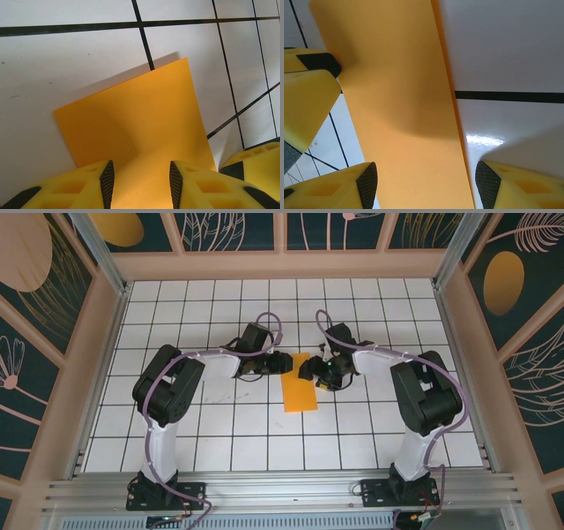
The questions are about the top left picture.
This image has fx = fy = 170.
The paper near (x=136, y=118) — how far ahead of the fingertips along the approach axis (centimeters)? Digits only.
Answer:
2.3
